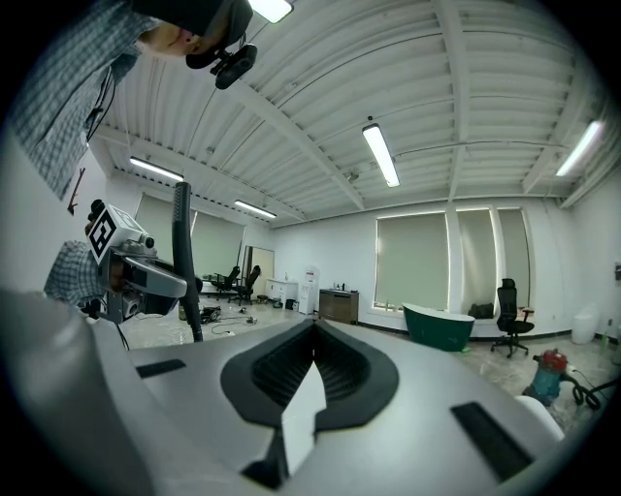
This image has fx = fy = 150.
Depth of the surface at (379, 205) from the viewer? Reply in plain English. Its depth is about 3.24 m.
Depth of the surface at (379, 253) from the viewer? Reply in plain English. Its depth is about 3.37 m.
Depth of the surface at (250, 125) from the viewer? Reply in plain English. Its depth is about 1.60 m.
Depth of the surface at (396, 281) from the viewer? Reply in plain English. Its depth is about 3.01 m.
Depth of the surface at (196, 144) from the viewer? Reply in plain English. Its depth is about 1.81 m.
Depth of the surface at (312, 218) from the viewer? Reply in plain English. Its depth is about 4.45 m.
